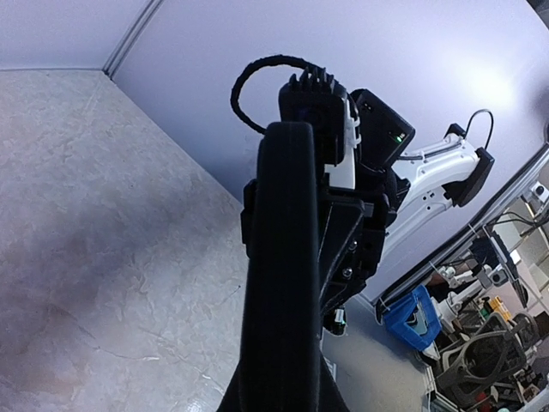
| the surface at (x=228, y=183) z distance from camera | 779 millimeters |
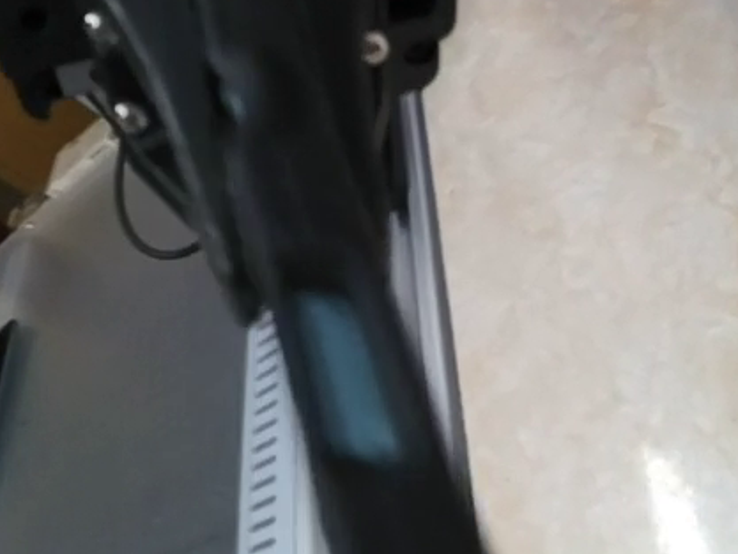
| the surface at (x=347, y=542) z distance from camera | 65 millimeters |
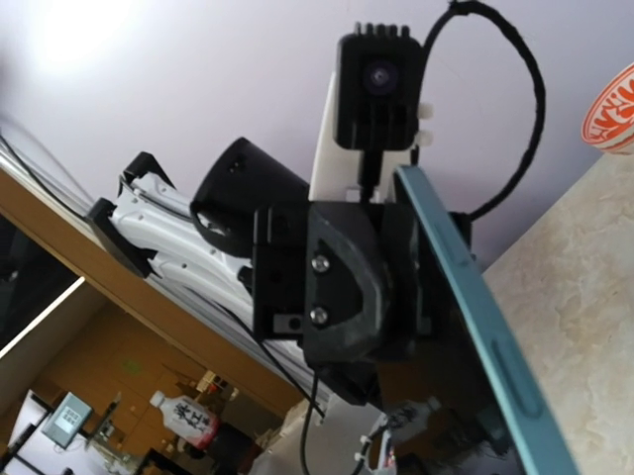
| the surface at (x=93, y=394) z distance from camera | 6359 millimeters |
